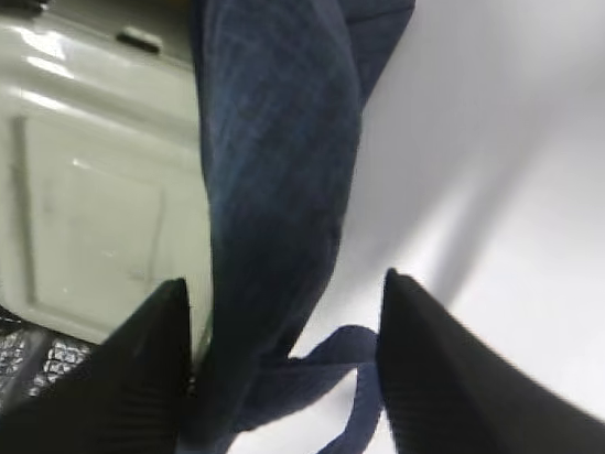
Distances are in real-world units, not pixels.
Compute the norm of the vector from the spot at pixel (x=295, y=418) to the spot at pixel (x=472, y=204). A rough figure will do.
5 inches
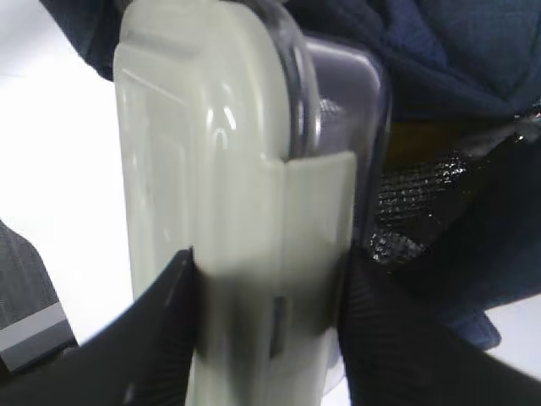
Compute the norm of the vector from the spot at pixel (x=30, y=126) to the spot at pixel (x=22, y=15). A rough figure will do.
5 inches
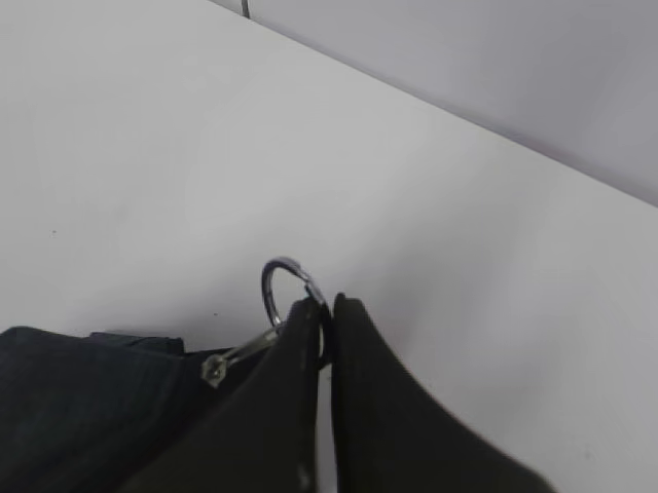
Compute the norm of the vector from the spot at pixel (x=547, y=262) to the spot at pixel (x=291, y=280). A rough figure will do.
6 inches
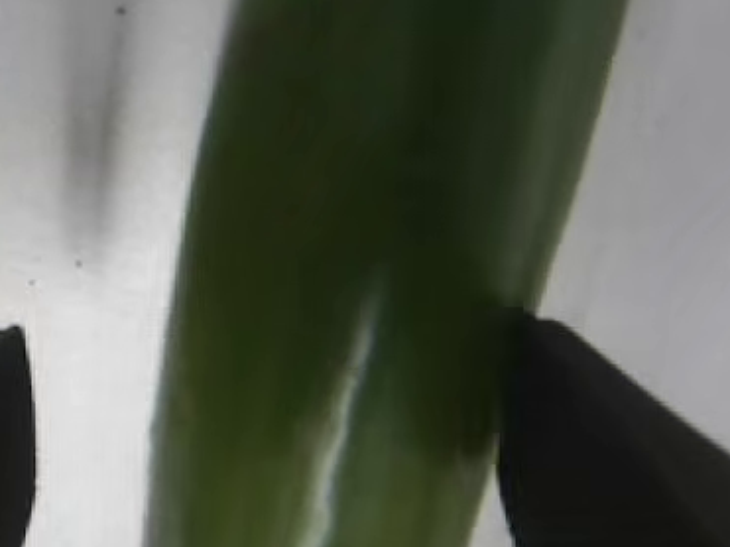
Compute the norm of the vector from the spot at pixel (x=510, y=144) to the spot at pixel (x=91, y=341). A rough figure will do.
3 inches
